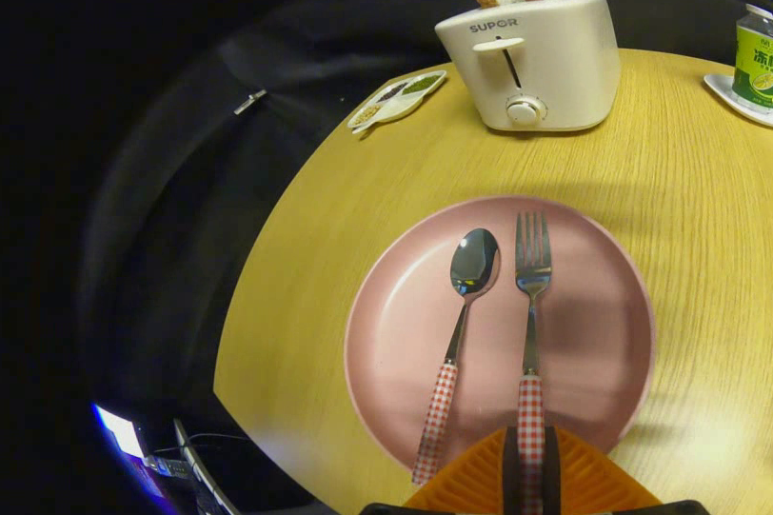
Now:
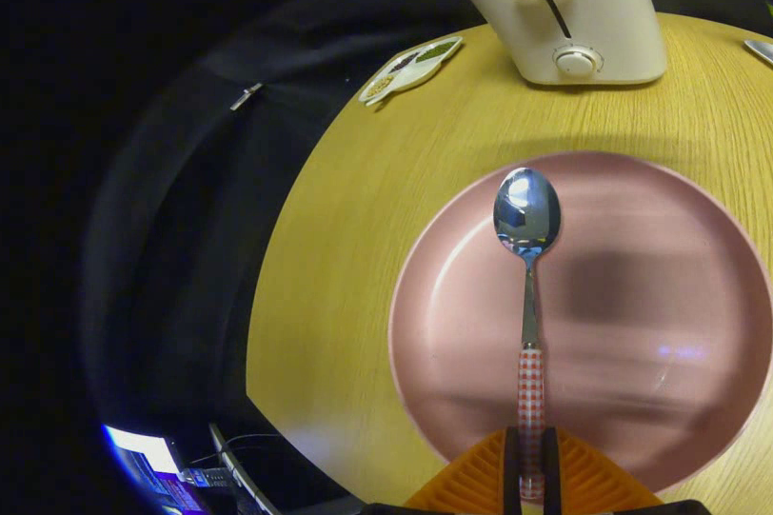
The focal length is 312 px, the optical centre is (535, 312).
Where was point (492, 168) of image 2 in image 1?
[444, 205]
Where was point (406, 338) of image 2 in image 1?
[359, 357]
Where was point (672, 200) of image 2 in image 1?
[582, 239]
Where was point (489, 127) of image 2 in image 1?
[447, 169]
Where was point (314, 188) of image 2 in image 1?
[295, 209]
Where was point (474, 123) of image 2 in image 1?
[436, 164]
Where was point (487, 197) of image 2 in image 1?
[436, 232]
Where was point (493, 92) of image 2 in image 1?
[459, 134]
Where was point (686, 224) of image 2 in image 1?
[593, 259]
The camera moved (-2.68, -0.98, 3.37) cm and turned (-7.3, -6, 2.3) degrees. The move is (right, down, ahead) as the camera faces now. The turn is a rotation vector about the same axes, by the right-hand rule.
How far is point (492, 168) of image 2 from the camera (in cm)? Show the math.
Same point in image 1: (444, 205)
Lens distortion: too large to triangulate
Estimated depth ≈ 20.9 cm
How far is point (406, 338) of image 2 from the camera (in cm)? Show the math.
Same point in image 1: (359, 357)
Lens distortion: too large to triangulate
Estimated depth ≈ 17.5 cm
